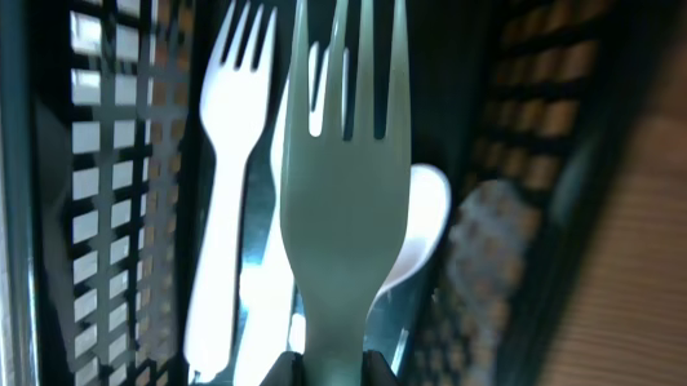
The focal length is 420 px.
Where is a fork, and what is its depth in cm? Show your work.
Position in the image: (345, 202)
Edges: (283, 231), (403, 231)
Size in pixels = 403 - 283 = 120 px
Actual size ~ 2.4 cm
Depth = focal length * actual size / size in pixels = 420 * 2.4 / 120 = 8.4 cm
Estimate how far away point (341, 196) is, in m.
0.08
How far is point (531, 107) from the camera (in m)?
0.16
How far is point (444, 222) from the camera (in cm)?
16.2
